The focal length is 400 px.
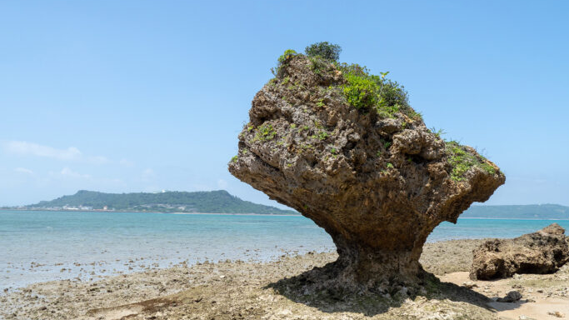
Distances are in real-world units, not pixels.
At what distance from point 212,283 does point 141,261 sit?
7.47 metres

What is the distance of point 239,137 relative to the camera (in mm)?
9347

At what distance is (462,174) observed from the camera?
28.6 feet

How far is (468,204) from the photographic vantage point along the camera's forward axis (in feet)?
31.3

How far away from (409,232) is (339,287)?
79.6 inches

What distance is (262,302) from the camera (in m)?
8.57

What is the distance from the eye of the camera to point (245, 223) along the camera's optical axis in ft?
244

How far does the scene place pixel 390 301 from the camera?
27.2 ft

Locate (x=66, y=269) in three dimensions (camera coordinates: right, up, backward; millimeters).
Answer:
(-9200, -4620, -16818)

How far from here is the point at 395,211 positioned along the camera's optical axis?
8.72 m

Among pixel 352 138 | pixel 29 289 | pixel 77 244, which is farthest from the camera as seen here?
pixel 77 244

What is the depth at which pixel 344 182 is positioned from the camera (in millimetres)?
7939

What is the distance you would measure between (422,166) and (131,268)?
44.5 ft

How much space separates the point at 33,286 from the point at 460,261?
17241mm

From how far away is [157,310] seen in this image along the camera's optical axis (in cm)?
933

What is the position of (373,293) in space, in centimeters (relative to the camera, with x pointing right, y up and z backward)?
(193, -289, -856)

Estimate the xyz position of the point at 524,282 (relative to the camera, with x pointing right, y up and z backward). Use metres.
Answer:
(7.07, -3.62, -11.67)

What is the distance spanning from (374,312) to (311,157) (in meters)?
3.33

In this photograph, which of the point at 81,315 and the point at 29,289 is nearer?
the point at 81,315

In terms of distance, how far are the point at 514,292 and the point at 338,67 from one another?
7182mm

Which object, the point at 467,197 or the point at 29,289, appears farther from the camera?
the point at 29,289

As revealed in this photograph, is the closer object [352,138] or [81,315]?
[352,138]

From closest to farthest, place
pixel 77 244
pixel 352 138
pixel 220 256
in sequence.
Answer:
pixel 352 138 < pixel 220 256 < pixel 77 244
